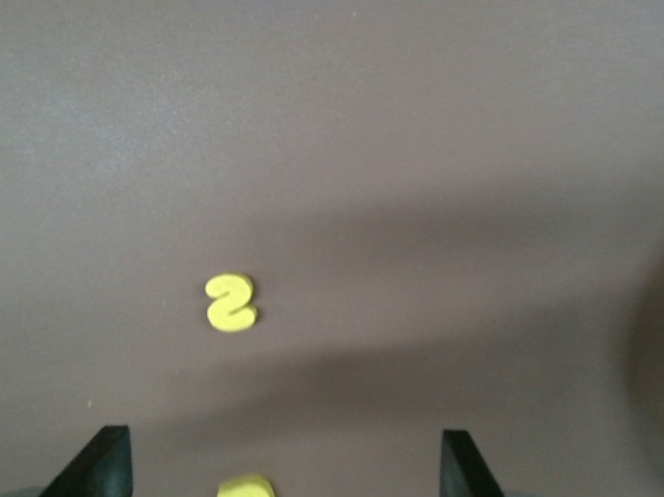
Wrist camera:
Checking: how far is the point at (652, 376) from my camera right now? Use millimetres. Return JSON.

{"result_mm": 242}

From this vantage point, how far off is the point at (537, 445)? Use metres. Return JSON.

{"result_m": 0.247}

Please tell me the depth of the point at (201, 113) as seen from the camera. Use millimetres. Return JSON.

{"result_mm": 223}

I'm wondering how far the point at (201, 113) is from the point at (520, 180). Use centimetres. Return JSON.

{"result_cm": 14.0}

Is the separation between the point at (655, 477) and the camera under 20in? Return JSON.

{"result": true}

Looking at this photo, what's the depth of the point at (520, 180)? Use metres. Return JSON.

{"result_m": 0.229}

